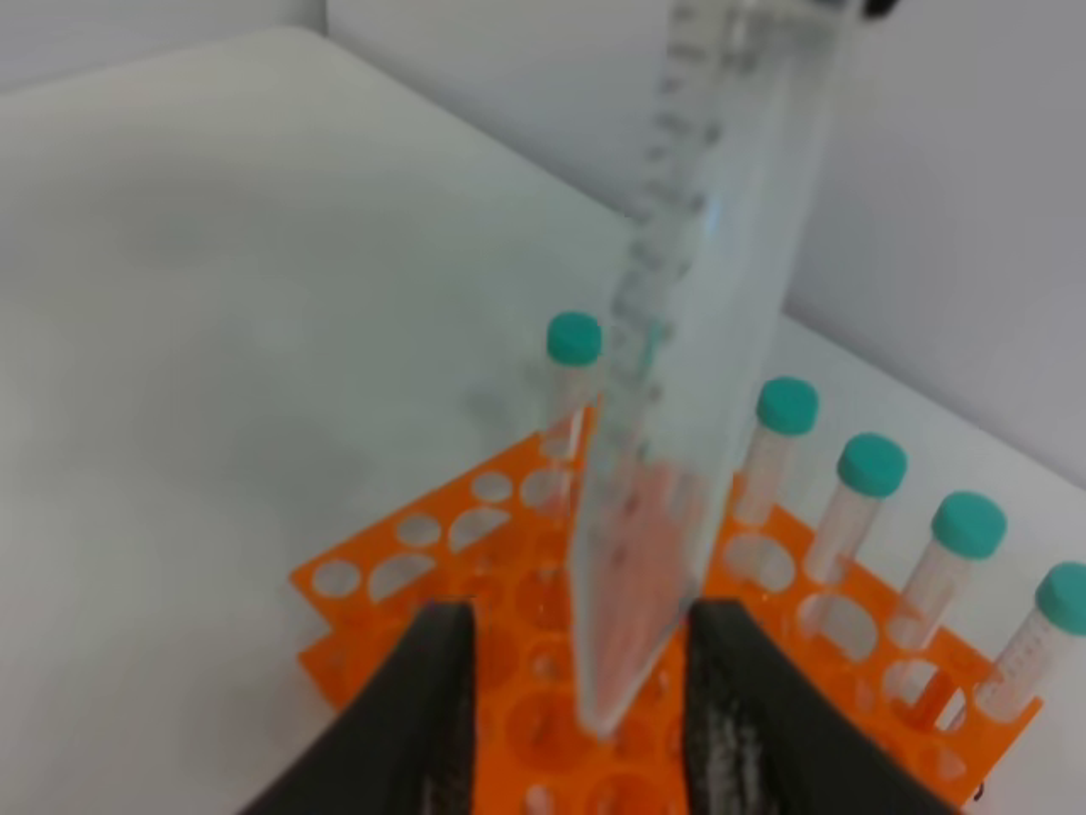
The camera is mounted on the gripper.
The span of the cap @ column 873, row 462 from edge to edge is 2 centimeters.
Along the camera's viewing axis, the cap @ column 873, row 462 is 37 centimeters out.
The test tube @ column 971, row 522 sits 35 centimeters from the camera.
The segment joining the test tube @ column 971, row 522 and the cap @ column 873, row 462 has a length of 4 centimeters.
